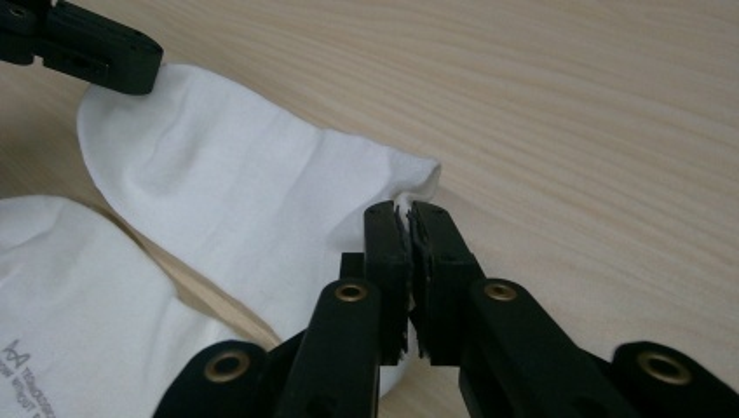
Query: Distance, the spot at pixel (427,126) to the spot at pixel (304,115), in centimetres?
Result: around 6.5 cm
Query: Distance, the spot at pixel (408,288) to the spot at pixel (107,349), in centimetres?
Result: around 14.0 cm
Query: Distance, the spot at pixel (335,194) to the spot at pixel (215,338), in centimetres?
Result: around 7.4 cm
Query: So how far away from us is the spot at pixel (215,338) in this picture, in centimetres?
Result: around 14.5 cm
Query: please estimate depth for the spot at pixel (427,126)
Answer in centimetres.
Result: around 18.9 cm
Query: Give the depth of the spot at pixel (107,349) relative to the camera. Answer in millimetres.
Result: around 152 mm
